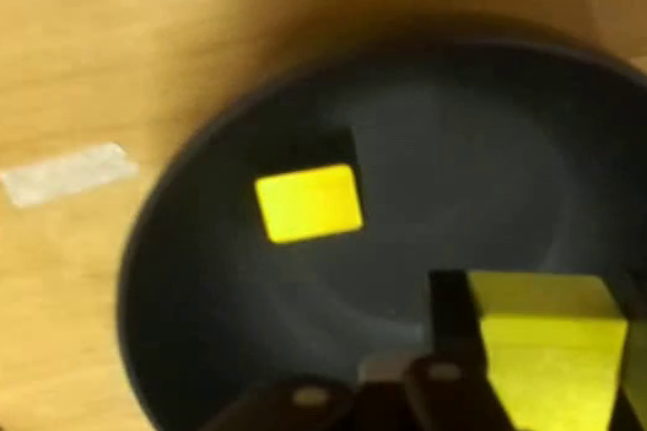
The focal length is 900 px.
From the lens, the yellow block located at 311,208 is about 0.26 metres away.
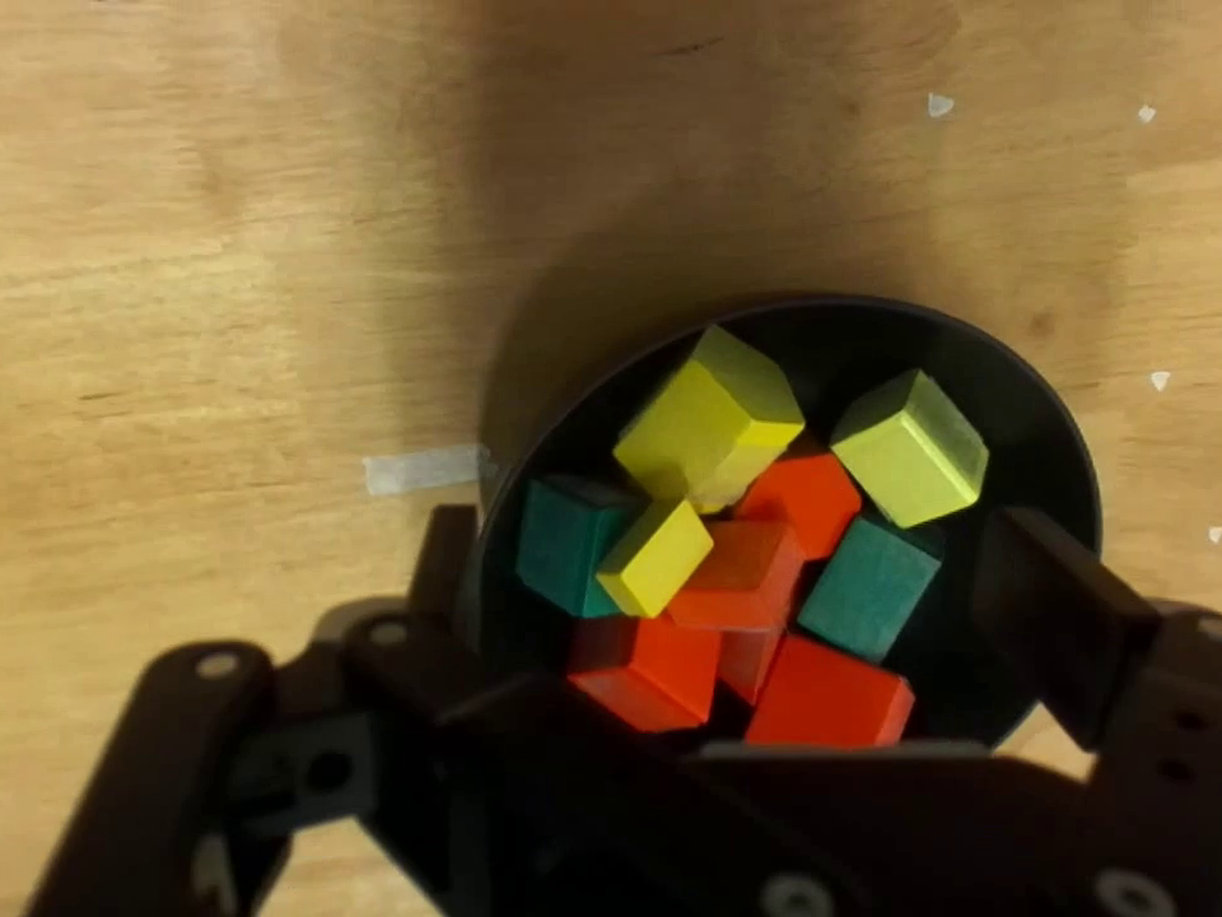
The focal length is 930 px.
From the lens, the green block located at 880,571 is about 0.28 metres away.
